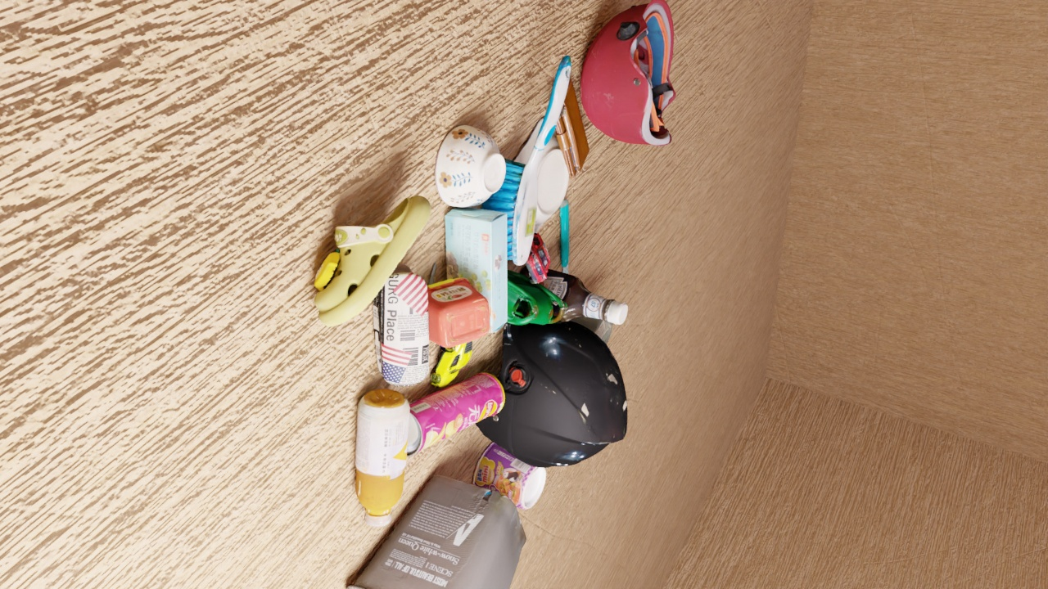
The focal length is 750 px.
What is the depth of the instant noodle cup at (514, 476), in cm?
134.4
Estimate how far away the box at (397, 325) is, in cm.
96.5
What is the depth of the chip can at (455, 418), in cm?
112.0
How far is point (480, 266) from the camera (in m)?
1.047
